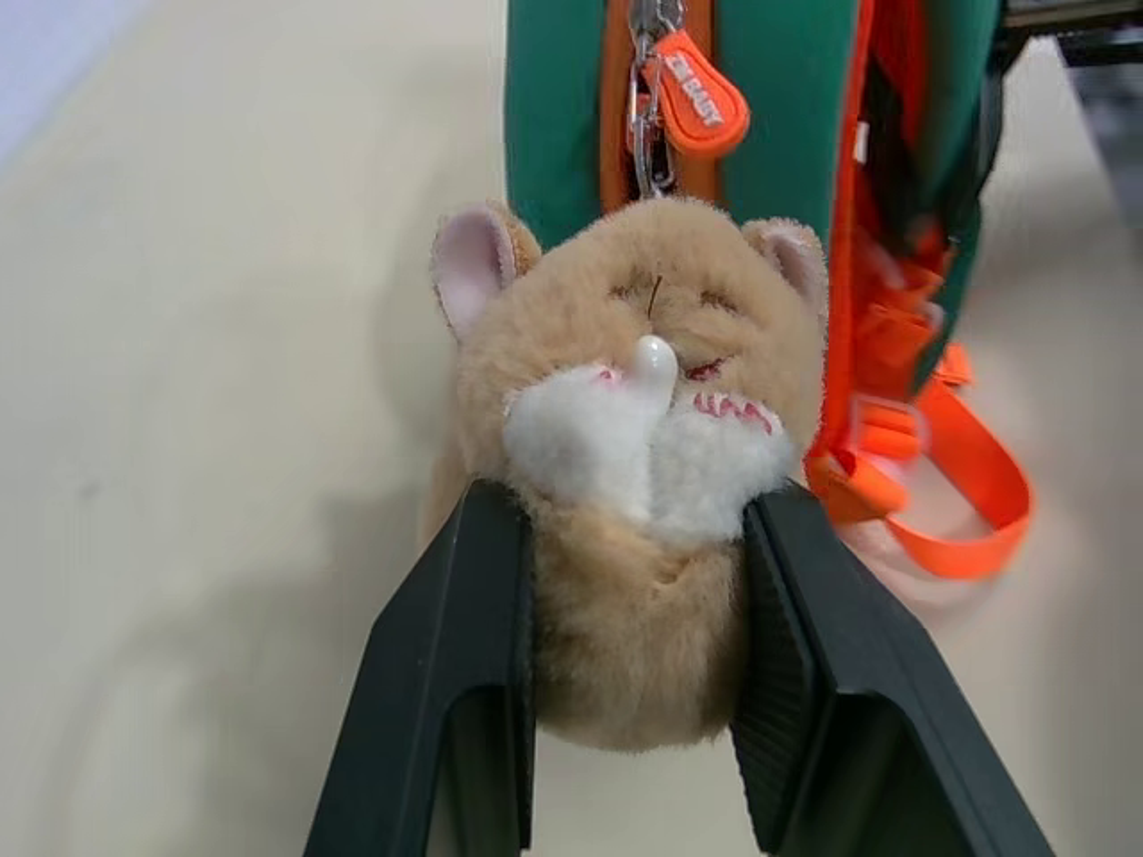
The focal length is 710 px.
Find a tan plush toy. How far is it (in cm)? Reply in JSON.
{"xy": [640, 361], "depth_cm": 8.1}
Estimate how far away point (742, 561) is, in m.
0.075
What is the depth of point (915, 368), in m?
0.239
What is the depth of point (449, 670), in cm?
6.1
